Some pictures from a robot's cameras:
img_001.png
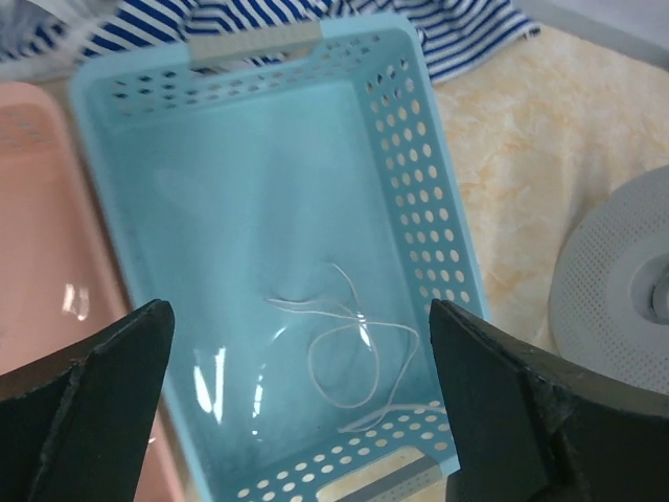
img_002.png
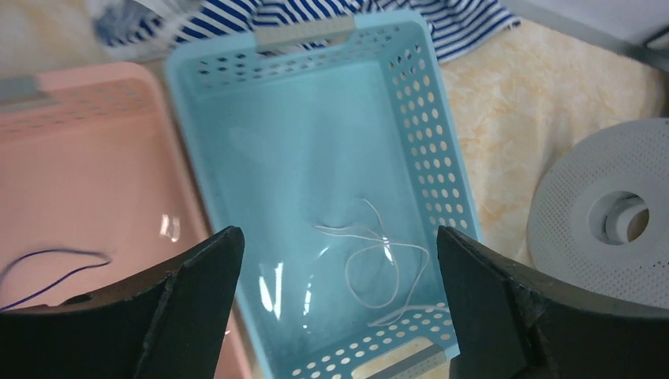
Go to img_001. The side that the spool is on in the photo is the right.
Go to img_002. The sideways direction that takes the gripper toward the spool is right.
